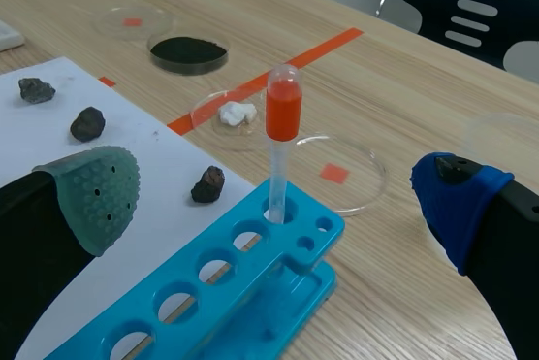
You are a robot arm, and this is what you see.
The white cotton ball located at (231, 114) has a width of 2 centimeters.
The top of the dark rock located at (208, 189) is 2 centimeters above the table.
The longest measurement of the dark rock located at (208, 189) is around 3 centimeters.
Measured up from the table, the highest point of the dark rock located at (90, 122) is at 2 centimeters.
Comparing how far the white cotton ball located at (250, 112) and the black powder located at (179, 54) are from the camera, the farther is the black powder.
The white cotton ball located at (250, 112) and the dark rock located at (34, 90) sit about 19 centimeters from each other.
